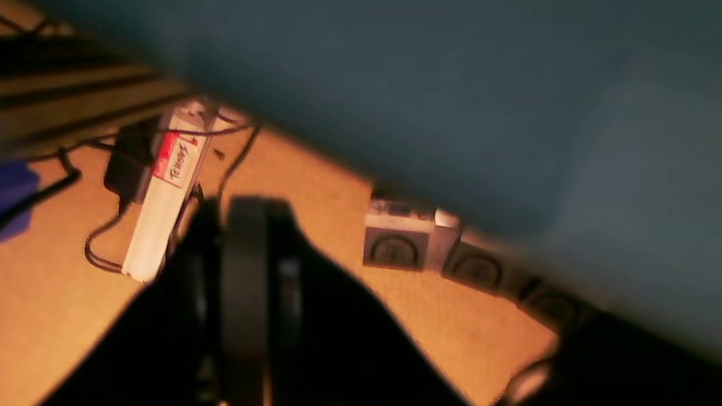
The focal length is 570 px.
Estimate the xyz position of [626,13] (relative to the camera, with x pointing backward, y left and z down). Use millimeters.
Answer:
(-131, -52, -37)

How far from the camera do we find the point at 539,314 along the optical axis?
89.6 centimetres

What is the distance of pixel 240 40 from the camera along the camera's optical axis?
0.132 m

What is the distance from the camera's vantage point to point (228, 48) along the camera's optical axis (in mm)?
132

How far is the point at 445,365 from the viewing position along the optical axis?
0.949 metres

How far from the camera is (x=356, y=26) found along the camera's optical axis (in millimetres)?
131

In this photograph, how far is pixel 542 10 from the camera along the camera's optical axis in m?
0.131

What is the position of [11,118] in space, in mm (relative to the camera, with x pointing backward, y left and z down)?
(-295, 194, -48)

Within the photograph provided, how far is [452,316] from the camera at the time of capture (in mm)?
925

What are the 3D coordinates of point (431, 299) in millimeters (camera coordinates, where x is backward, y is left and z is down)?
(-919, -106, 155)

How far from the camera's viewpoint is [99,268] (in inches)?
37.92

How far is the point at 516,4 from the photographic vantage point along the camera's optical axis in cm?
13.0
